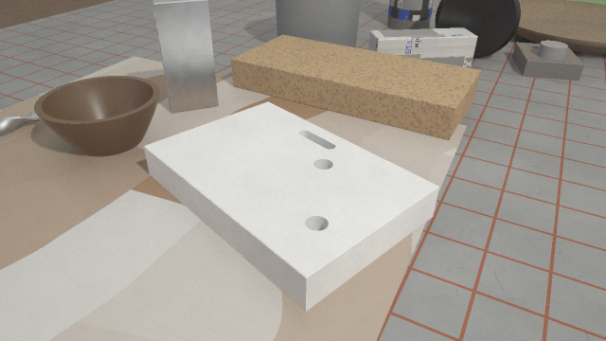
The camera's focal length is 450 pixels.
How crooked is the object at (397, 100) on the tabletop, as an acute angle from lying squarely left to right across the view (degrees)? 30°.
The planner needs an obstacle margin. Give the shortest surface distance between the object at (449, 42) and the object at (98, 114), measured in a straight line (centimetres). 22.0 cm.
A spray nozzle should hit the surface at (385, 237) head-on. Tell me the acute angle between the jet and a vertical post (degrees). 90°.
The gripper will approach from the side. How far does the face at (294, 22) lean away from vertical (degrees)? 2°.
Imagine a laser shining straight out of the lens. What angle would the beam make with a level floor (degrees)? 33°.
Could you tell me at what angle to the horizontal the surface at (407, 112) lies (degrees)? 90°.
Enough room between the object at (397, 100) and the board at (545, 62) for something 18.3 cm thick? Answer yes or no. No.
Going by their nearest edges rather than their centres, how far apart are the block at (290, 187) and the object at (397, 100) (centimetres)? 5.0 cm.
